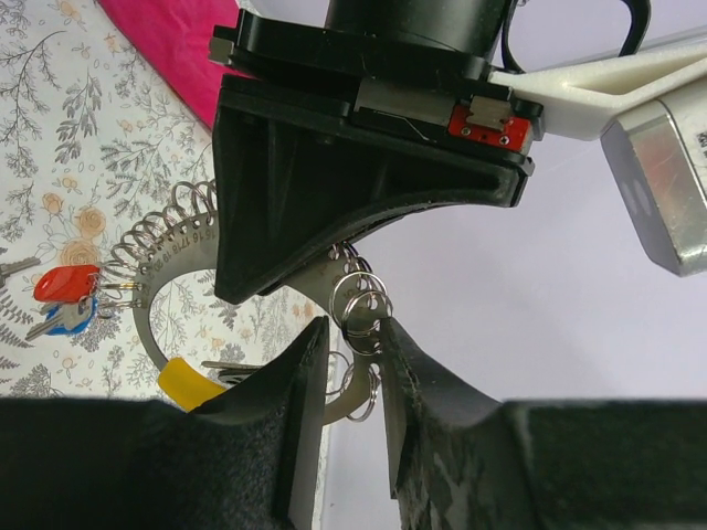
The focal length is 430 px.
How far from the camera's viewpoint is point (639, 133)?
96mm

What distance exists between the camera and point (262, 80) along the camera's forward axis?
5.33 inches

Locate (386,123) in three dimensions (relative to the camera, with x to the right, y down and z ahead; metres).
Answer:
(0.008, -0.041, 0.120)

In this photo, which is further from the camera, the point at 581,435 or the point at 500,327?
the point at 500,327

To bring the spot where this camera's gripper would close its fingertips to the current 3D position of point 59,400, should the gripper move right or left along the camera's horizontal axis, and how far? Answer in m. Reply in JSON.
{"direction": "left", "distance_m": 0.024}

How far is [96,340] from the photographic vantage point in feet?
1.395

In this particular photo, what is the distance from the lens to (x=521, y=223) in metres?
0.806

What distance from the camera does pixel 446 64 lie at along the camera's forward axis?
0.345ft

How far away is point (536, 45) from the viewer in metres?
0.808

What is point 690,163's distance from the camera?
9.5 cm

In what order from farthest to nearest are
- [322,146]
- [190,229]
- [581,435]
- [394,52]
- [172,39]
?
[172,39]
[190,229]
[322,146]
[394,52]
[581,435]

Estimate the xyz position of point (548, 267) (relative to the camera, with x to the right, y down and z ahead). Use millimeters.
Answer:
(336, -4, 758)

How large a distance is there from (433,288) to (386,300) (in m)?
0.700

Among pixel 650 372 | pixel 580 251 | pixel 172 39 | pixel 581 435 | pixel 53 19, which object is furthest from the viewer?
pixel 580 251

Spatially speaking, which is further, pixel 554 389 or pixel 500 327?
pixel 500 327

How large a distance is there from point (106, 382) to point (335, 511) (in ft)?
1.728

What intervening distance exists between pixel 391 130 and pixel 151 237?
131 mm

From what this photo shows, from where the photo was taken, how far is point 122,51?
1.559 ft

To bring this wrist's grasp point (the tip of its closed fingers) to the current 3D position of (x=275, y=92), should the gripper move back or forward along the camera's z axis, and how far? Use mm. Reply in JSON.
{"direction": "back", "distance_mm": 18}

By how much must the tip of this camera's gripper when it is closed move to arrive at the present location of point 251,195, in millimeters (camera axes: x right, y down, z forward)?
(-38, -46, 9)

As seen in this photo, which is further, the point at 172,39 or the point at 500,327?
the point at 500,327

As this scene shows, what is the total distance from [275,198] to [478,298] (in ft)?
2.287

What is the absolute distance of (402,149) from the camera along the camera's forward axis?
4.70 inches

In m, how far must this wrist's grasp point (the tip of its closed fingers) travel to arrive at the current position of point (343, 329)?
0.009

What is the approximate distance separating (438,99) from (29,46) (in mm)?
454

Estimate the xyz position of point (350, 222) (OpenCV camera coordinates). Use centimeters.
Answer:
(-0.2, -1.5, 13.6)

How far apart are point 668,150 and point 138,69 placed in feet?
1.806
